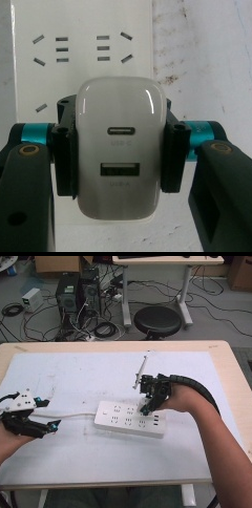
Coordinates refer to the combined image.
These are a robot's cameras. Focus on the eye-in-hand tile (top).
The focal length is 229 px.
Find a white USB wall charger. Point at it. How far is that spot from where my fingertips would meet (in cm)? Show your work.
Where the fingertips would meet: pixel (111, 138), depth ~ 11.2 cm
White USB wall charger: pixel (120, 147), depth ~ 9.2 cm
Ahead = object depth - fingertip depth = 9.2 - 11.2 = -2.0 cm
Right of the fingertips ~ 0.2 cm
Down from the fingertips ~ 0.2 cm
Straight-line distance = sqrt(ahead**2 + right**2 + down**2) = sqrt((-2.0)**2 + 0.2**2 + 0.2**2) = 2.0 cm
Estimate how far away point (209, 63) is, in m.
0.17
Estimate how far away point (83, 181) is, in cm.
9.5
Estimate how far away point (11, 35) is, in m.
0.17
